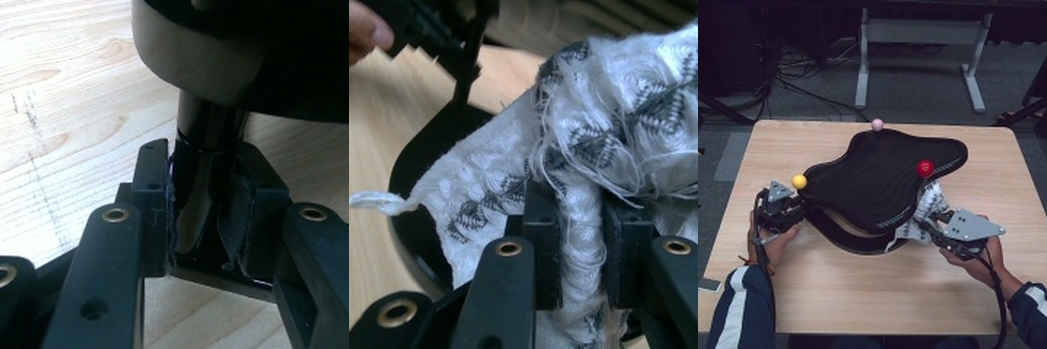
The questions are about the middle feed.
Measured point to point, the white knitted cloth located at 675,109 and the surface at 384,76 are 36.8cm apart.
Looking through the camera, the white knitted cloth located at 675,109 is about 7.7cm away.
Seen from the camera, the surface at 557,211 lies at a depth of 8.3cm.
